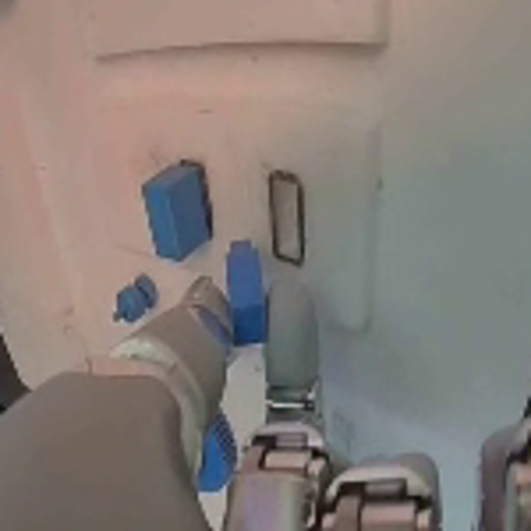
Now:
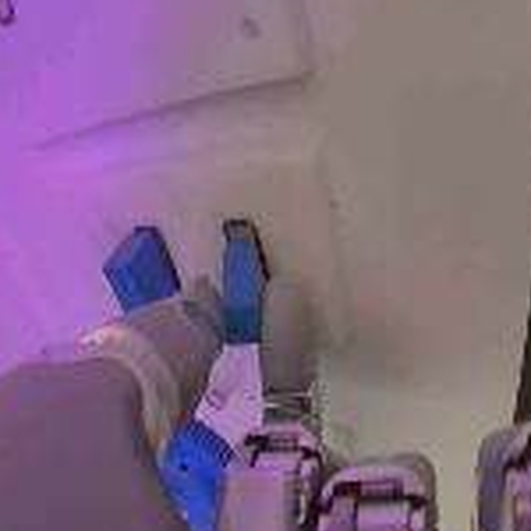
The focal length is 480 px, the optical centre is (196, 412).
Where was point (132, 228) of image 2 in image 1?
[177, 159]
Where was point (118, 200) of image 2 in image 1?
[169, 128]
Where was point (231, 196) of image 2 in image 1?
[283, 148]
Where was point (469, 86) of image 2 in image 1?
[529, 100]
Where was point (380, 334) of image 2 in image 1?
[400, 326]
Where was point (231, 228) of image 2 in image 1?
[277, 180]
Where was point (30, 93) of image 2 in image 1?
[104, 1]
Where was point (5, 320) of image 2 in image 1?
[23, 234]
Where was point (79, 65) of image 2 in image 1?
out of view
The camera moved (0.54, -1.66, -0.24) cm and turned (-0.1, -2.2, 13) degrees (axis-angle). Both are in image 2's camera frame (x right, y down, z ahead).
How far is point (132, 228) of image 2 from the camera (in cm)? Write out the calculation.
Match in image 1: (177, 159)
Lens distortion: too large to triangulate
Estimated depth: about 15.8 cm
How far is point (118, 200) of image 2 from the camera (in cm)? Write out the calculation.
Match in image 1: (169, 128)
Lens distortion: too large to triangulate
Estimated depth: about 15.3 cm
